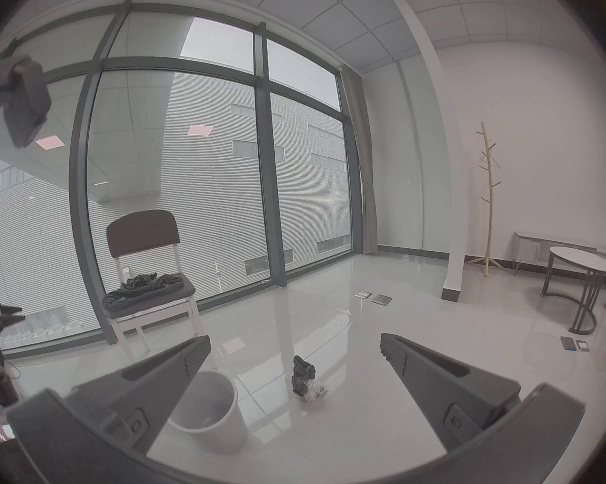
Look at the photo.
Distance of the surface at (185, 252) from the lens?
122.8 centimetres from the camera.
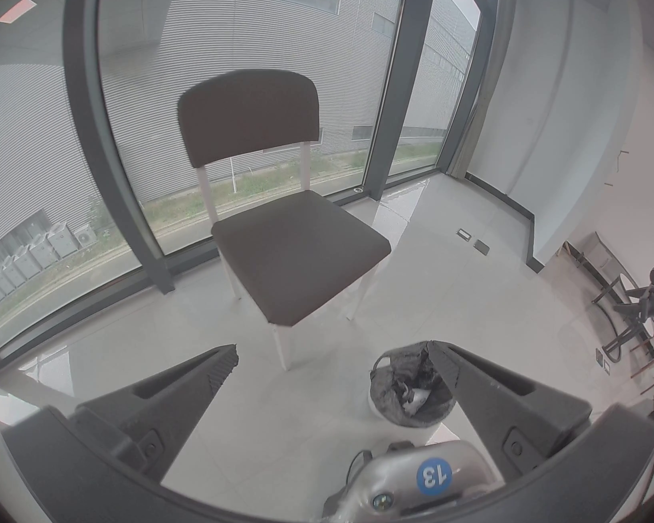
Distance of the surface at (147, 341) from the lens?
65.3 centimetres from the camera.
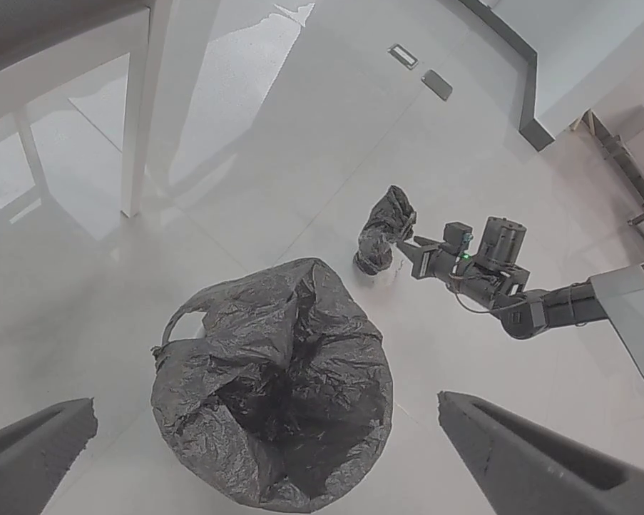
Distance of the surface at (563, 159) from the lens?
171.8 centimetres from the camera.
